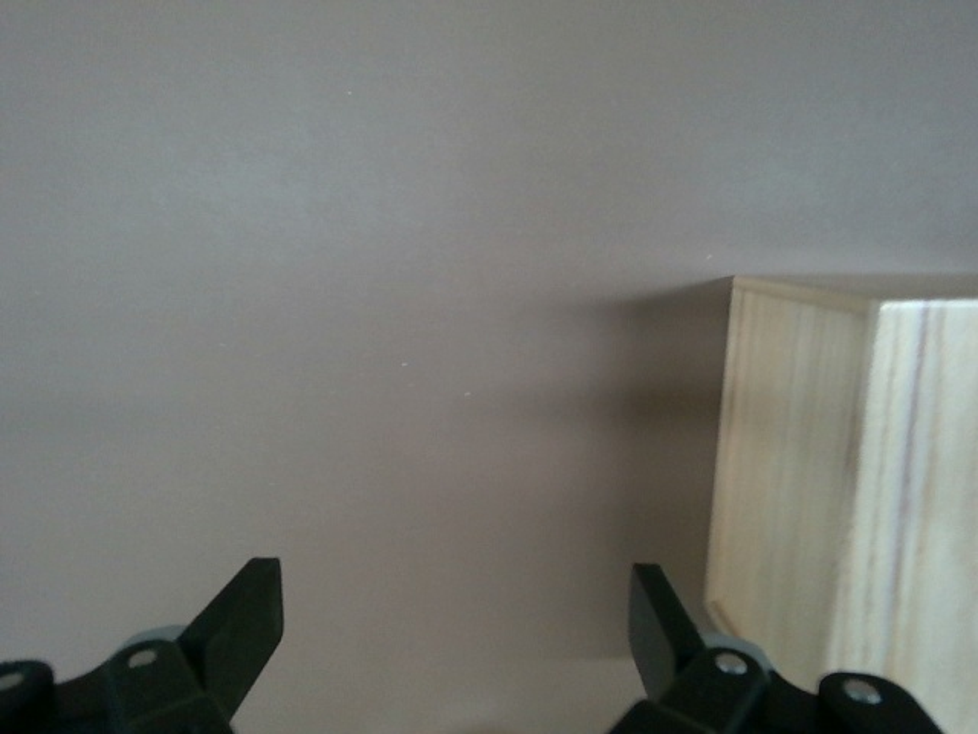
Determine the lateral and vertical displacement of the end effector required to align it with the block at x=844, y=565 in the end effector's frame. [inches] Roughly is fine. It's 9 inches right and 3 inches down.
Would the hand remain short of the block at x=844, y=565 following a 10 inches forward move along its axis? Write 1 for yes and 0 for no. 0
